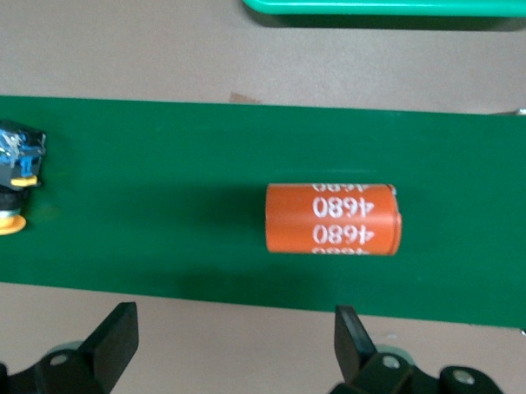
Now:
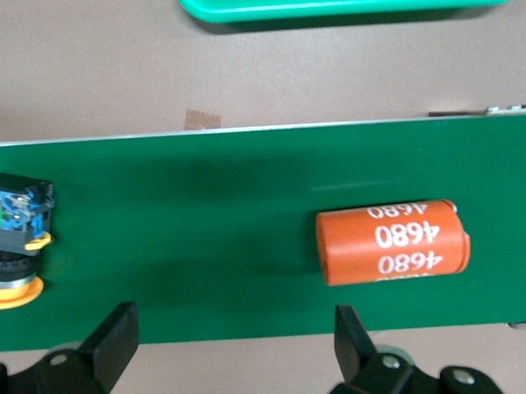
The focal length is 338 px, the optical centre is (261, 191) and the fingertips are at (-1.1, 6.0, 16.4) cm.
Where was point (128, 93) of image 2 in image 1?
[181, 72]
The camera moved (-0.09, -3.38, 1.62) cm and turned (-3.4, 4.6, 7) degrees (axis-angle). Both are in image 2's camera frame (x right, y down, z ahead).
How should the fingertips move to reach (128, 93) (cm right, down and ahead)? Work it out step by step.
Match in image 1: (181, 72)
Lens distortion: small
Corrected for the turn = (181, 72) rotated by (3.4, -4.6, -7) degrees = (134, 59)
Shift in y = 59 - 93 = -34 px
Pixels from centre = 59 - 191 = -132 px
Depth = (focal length * move down - pixels from centre * move ahead) / shift = (338 * (-3.38) - (-132) * 1.62) / (-34) = (-1142.44 - (-213.84)) / (-34) = -928.6 / (-34) = 27.3 cm
Right of the camera = (x - centre x) * depth / focal length = (128 - 261) * 27.3 / 338 = -10.7 cm
Down from the camera = (y - centre y) * depth / focal length = (93 - 191) * 27.3 / 338 = -7.9 cm
Offset = (right, down, depth) - fingertips = (-10.7, -7.9, 27.3) - (-1.1, 6.0, 16.4) = (-9.6, -13.9, 10.9) cm
Would the fingertips close on that exact spot? no
